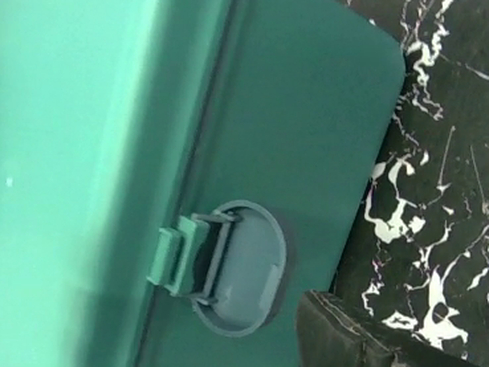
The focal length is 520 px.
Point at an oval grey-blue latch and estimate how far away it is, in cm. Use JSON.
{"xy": [220, 261], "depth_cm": 19.0}
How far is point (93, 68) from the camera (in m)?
0.17
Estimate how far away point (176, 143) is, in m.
0.17
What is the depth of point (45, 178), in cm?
19.5
